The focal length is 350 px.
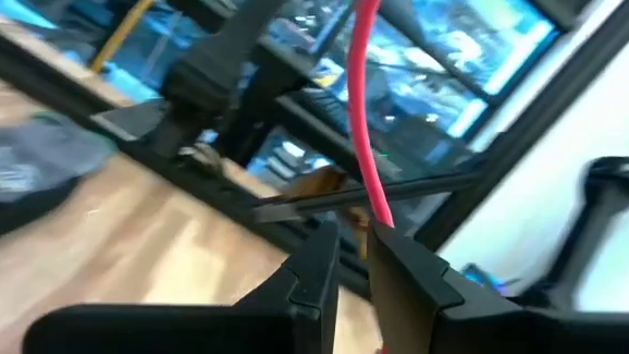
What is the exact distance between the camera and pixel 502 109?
308.3 cm

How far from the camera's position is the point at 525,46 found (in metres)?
3.084

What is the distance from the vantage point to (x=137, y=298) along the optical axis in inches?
10.75

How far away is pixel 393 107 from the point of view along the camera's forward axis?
3384 millimetres

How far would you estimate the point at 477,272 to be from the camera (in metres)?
2.624

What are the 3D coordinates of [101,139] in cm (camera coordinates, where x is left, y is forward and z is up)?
(22.9, 37.4, 4.0)

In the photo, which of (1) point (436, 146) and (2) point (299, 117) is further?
(1) point (436, 146)

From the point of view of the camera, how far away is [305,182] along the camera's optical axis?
130.2 centimetres

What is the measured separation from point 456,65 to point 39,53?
3.317 meters

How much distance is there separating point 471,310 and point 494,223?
9.760ft

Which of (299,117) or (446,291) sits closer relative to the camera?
(446,291)

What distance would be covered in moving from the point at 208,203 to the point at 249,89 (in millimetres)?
424

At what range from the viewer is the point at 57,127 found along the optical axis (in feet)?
1.139

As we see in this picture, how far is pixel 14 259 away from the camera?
237mm

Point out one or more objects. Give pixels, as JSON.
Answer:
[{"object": "thin red wire", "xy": [361, 127]}]

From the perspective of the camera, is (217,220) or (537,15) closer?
(217,220)

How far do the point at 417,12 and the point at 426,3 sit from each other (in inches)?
3.93

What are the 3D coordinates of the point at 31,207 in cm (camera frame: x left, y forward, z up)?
(21.1, 25.9, -2.3)
